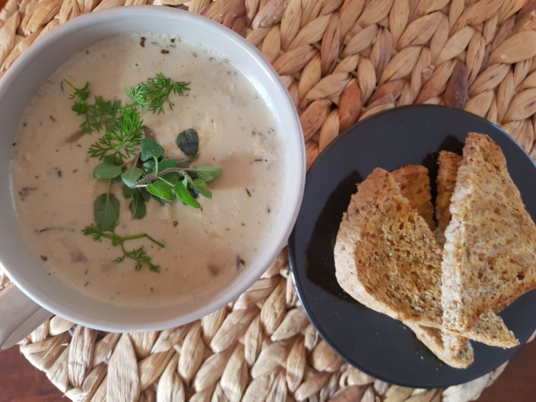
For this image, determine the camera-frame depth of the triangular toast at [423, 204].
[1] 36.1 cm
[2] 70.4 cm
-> 1
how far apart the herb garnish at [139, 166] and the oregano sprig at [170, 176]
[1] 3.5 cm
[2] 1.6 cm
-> 2
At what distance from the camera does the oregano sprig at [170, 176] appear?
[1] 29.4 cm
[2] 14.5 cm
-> 1
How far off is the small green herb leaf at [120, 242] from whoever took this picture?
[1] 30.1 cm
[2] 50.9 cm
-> 1
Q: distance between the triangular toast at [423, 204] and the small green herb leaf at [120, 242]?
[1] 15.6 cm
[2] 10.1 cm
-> 1
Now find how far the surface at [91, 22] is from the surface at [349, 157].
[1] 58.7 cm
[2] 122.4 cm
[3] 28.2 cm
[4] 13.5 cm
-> 4
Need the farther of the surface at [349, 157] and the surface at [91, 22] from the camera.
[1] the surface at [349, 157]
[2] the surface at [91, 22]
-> 1
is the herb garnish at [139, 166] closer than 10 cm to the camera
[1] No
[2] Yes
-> 1
